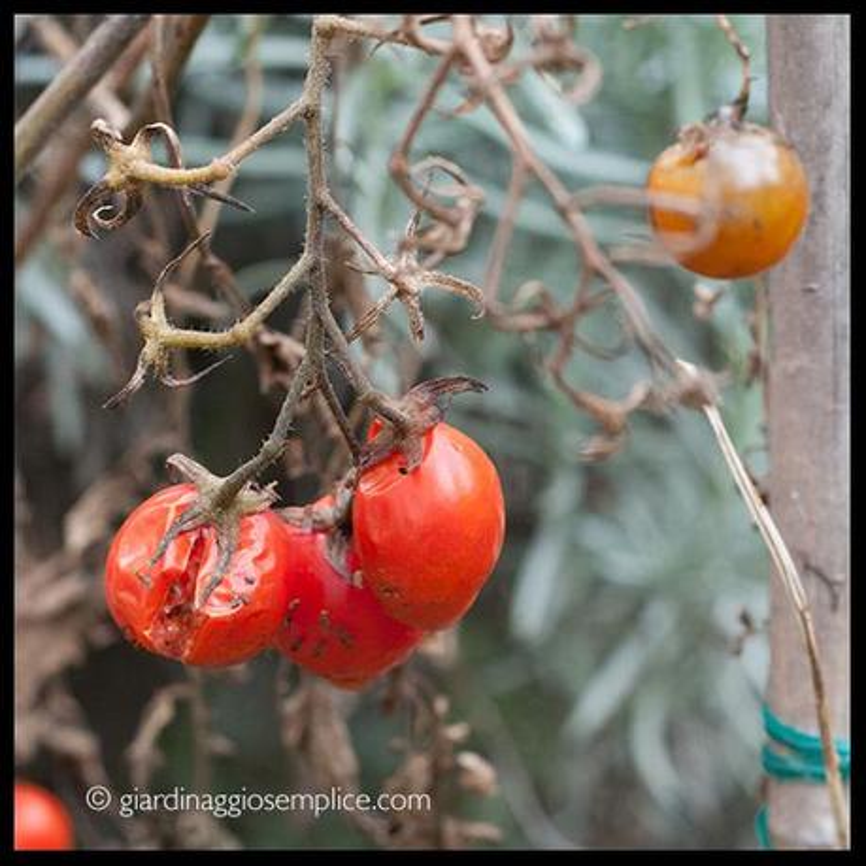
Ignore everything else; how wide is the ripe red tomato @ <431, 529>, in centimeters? Approximately 2.5 cm.
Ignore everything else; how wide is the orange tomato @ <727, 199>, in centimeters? Approximately 2.8 cm.
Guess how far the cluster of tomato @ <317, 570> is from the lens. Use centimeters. Approximately 38.1 cm.
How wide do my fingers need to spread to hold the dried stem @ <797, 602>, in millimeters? Approximately 3 mm.
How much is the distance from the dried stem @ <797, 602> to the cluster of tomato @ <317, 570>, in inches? Approximately 3.4 in.
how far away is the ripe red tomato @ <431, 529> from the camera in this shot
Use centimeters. Approximately 35.6 cm.
